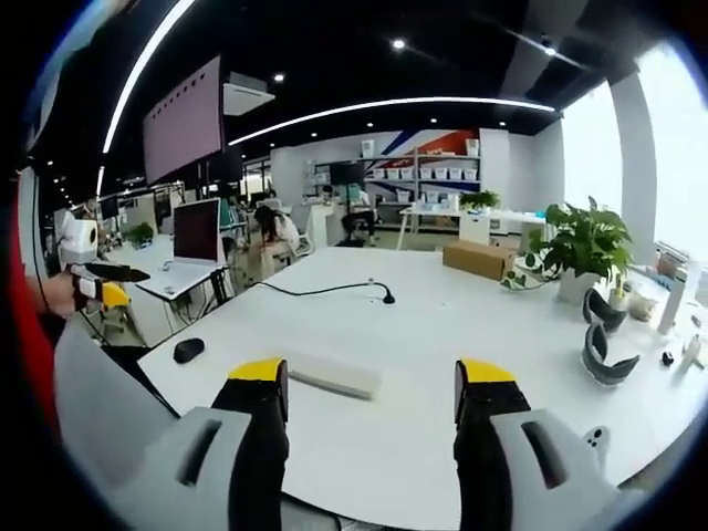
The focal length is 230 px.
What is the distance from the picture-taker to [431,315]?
0.627 metres

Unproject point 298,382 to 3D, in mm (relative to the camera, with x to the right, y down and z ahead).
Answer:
(-134, 245, 403)

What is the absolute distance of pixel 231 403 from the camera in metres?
0.061

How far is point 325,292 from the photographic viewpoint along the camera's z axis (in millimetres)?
803

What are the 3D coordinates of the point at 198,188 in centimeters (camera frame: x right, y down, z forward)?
(-68.8, -28.6, 75.2)

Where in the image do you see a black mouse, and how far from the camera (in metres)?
(187,351), 0.421 metres

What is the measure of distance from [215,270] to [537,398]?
3.154ft

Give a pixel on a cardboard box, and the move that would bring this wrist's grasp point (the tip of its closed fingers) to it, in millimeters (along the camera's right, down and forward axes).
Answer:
(478,257), offset (445, -60, 747)

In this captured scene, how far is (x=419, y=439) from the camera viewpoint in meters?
0.273

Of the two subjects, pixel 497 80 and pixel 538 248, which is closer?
pixel 538 248

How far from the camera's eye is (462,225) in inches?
114.49

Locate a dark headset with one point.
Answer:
(603, 354)

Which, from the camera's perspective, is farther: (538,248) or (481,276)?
(481,276)

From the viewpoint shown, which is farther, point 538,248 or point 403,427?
point 538,248

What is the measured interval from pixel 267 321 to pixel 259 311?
76mm

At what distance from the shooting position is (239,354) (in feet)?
1.538

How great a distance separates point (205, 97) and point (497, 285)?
1.212m

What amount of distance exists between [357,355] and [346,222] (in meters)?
4.564

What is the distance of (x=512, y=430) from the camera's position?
0.152 feet

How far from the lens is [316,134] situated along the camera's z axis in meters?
6.337
